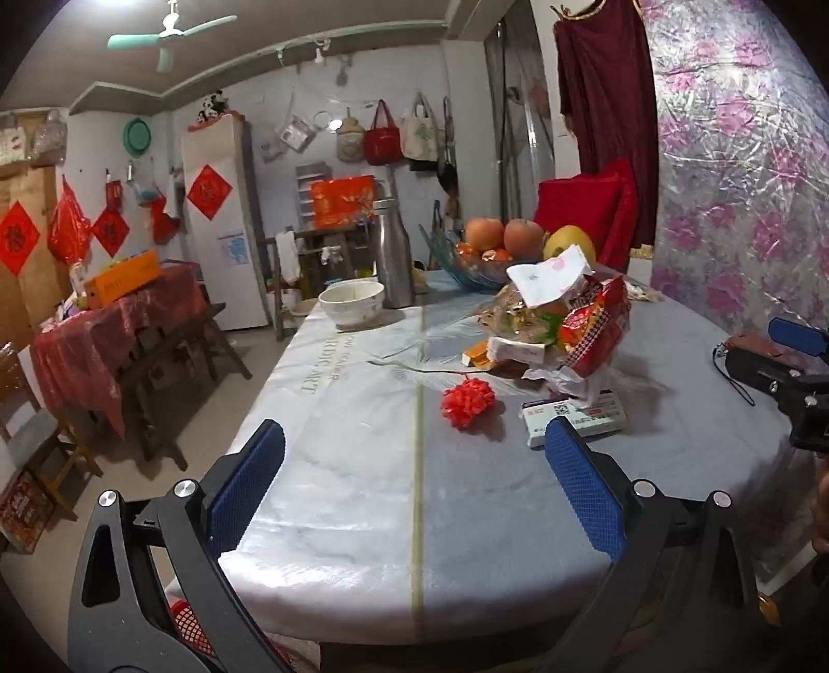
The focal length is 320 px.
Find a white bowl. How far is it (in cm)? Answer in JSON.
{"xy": [355, 302], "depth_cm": 49.1}
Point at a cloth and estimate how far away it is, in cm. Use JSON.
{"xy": [174, 302], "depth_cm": 131.3}
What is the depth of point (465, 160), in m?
2.078
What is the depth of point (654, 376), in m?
0.316
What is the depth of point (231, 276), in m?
2.169
